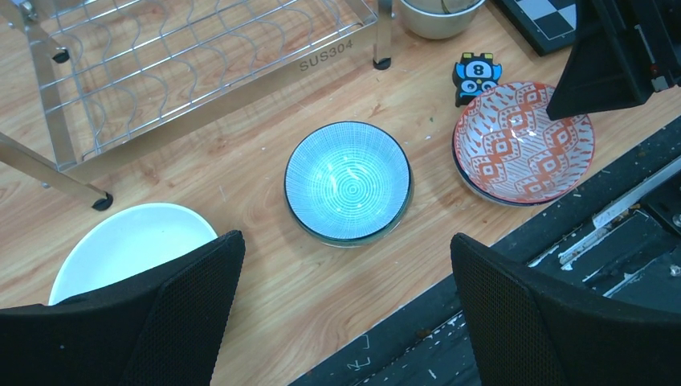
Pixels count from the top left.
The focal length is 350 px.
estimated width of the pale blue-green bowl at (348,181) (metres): 0.113
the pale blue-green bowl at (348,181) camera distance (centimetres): 33.6
